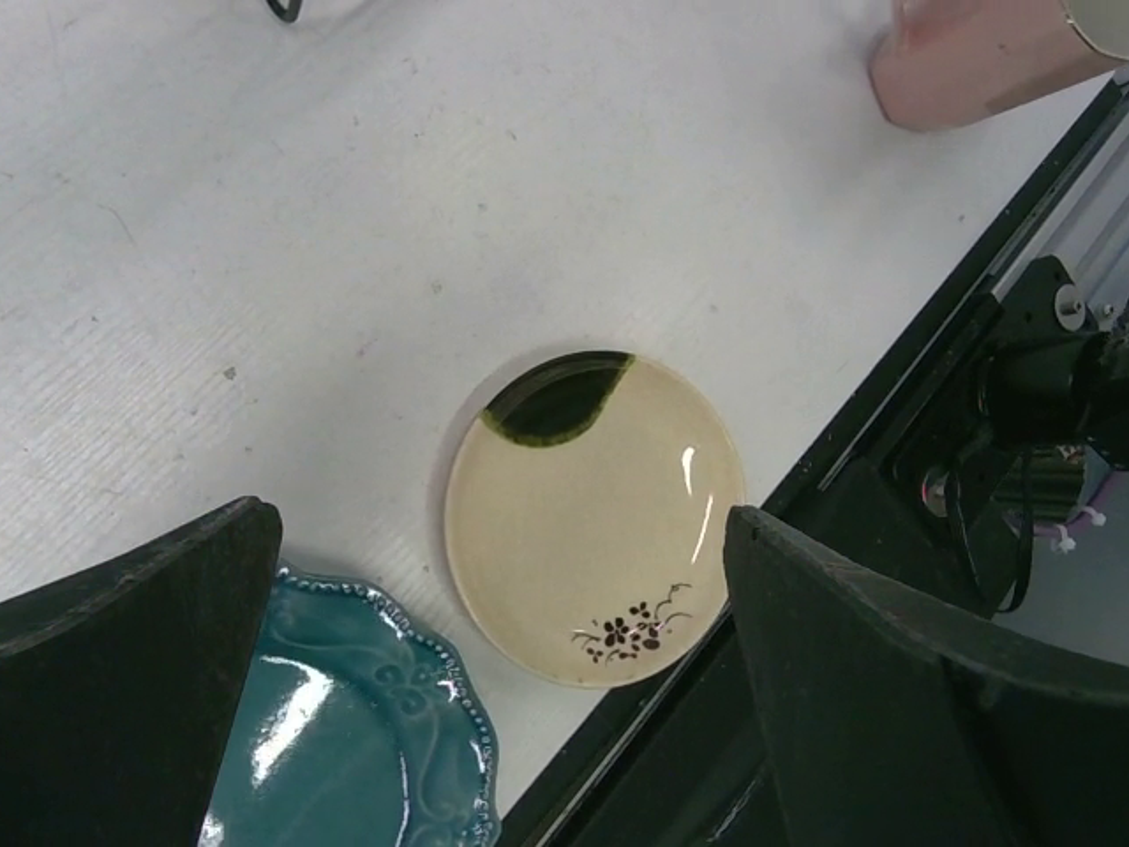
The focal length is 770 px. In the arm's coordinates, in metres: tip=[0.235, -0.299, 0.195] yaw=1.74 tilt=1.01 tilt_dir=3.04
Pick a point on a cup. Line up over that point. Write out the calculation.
Cup: at (971, 57)
Spot straight below the gripper: (344, 500)
Error right in the picture: about 0.285 m
Error up in the picture: about 0.216 m
Picture right, in the arm's axes = (cos(yaw), sin(yaw)) = (cos(1.74), sin(1.74)) = (-0.168, 0.986)
Picture up, in the arm's axes = (-sin(yaw), cos(yaw)) = (-0.986, -0.168)
Move = error right * picture right + error up * picture up = 0.285 * (-0.168, 0.986) + 0.216 * (-0.986, -0.168) = (-0.261, 0.245) m
New position = tip + move = (0.235, -0.299) + (-0.261, 0.245) = (-0.026, -0.054) m
Length of the move = sqrt((-0.261)^2 + 0.245^2) = 0.358 m
Already lined up (within 0.02 m)? 0.358 >= 0.02, so no
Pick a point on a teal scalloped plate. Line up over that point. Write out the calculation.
Teal scalloped plate: at (358, 766)
Spot straight below the gripper: (344, 500)
Error right in the picture: about 0.007 m
Error up in the picture: about -0.109 m
Picture right, in the arm's axes = (cos(yaw), sin(yaw)) = (cos(1.74), sin(1.74)) = (-0.168, 0.986)
Picture up, in the arm's axes = (-sin(yaw), cos(yaw)) = (-0.986, -0.168)
Move = error right * picture right + error up * picture up = 0.007 * (-0.168, 0.986) + (-0.109) * (-0.986, -0.168) = (0.106, 0.025) m
New position = tip + move = (0.235, -0.299) + (0.106, 0.025) = (0.341, -0.274) m
Length of the move = sqrt(0.106^2 + 0.025^2) = 0.109 m
Already lined up (within 0.02 m)? 0.109 >= 0.02, so no
